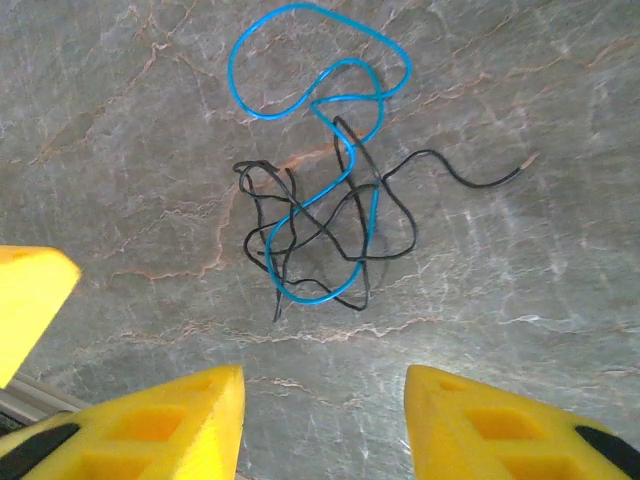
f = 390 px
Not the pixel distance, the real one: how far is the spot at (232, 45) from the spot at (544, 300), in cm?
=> Approximately 17.8 centimetres.
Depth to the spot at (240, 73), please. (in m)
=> Approximately 0.190 metres.
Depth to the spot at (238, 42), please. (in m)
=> Approximately 0.187 metres.
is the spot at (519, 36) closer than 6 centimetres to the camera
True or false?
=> False.
